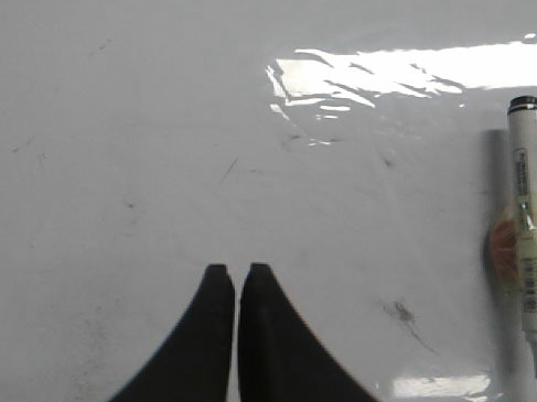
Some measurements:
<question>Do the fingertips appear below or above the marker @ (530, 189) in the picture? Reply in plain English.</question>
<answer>The fingertips appear below the marker @ (530, 189) in the picture.</answer>
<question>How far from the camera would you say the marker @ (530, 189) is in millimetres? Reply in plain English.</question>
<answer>About 264 mm from the camera.</answer>
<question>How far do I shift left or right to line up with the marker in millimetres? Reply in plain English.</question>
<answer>From here, 143 mm right.</answer>
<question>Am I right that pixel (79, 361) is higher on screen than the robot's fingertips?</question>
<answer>No.</answer>
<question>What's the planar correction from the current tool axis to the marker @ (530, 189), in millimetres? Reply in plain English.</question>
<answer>Move 143 mm right and 39 mm down.</answer>
